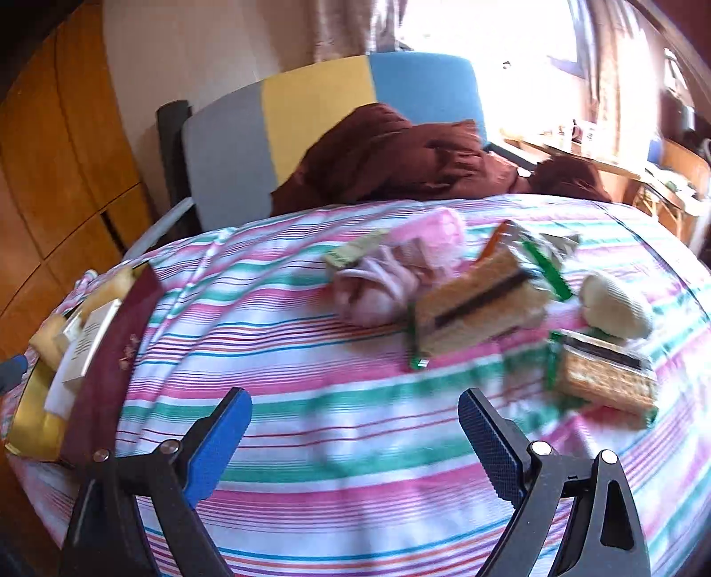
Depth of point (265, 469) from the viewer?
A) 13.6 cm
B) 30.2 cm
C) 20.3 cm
A) 13.6 cm
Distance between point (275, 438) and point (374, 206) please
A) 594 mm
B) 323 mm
B) 323 mm
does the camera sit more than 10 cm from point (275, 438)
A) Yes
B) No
A) Yes
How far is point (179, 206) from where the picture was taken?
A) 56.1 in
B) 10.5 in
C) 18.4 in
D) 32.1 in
D) 32.1 in
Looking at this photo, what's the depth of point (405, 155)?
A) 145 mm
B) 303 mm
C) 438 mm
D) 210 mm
B) 303 mm
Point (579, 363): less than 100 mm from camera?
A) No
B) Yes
A) No
